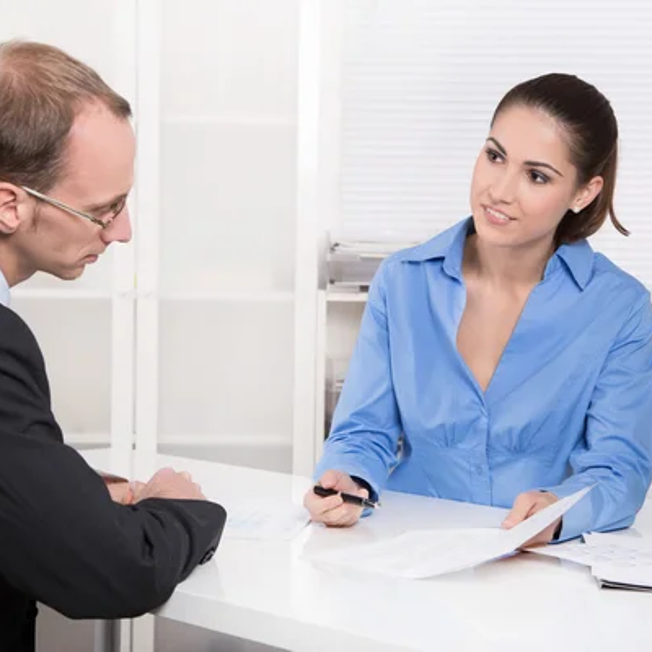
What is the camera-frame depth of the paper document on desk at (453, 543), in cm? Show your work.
Edges: (316, 558), (589, 491)
Actual size across the line of sight ≈ 36.7 cm
Size in pixels = √((589 − 316)² + (558 − 491)²) = 281 px
Focal length ≈ 1240 px
Distance from the camera = focal length × actual size / size in pixels = 1240 × 36.7 / 281 = 162.0 cm
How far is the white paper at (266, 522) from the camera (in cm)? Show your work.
Edges: (225, 523), (309, 522)
Actual size across the line of sight ≈ 12.2 cm
Size in pixels = √((309 − 225)² + (523 − 522)²) = 84 px
Distance from the camera = focal length × actual size / size in pixels = 1240 × 12.2 / 84 = 180.1 cm
